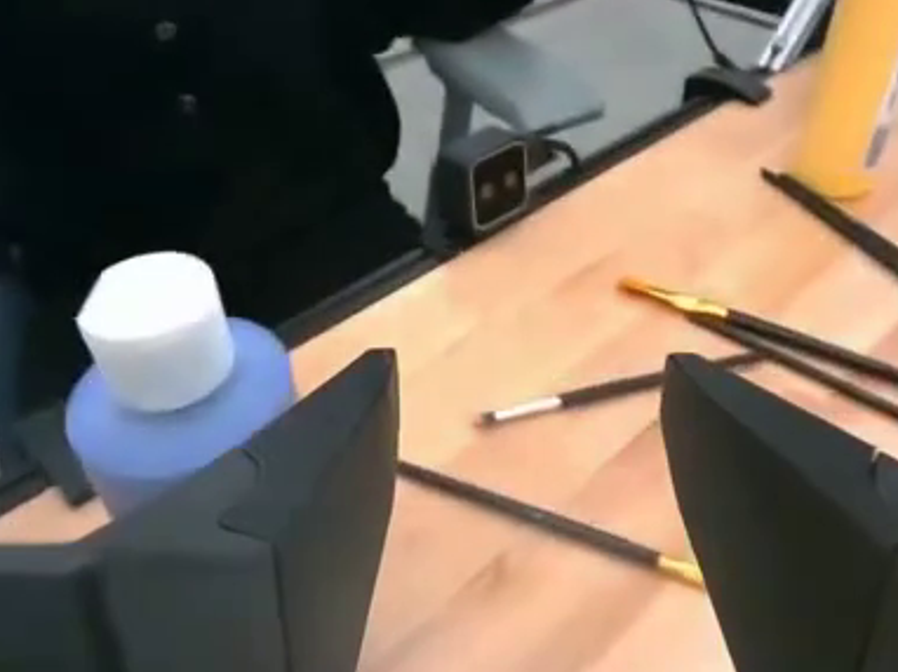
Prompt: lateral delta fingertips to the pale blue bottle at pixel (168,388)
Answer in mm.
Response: Maybe 71 mm left.

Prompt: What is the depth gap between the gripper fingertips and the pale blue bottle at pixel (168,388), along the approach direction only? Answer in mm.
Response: 40 mm more.

